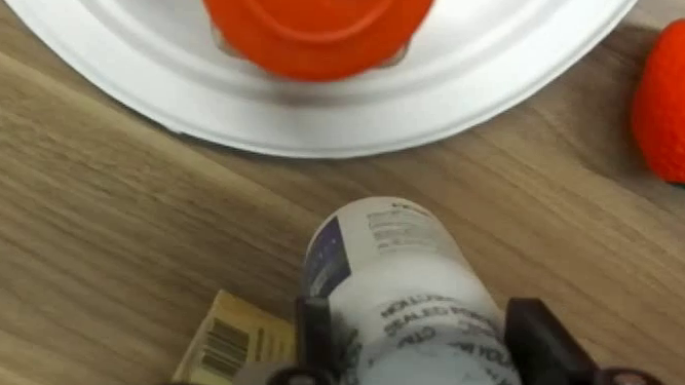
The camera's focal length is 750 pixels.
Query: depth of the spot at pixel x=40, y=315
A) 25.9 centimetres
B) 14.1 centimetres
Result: A) 25.9 centimetres
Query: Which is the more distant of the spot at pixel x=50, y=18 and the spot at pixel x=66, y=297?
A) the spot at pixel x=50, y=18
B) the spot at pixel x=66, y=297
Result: B) the spot at pixel x=66, y=297
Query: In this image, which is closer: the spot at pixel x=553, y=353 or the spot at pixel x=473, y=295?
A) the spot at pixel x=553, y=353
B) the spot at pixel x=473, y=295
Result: A) the spot at pixel x=553, y=353
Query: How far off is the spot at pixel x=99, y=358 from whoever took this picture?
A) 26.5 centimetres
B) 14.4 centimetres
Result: A) 26.5 centimetres
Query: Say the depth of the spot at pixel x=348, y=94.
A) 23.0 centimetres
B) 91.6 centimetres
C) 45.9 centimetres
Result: A) 23.0 centimetres
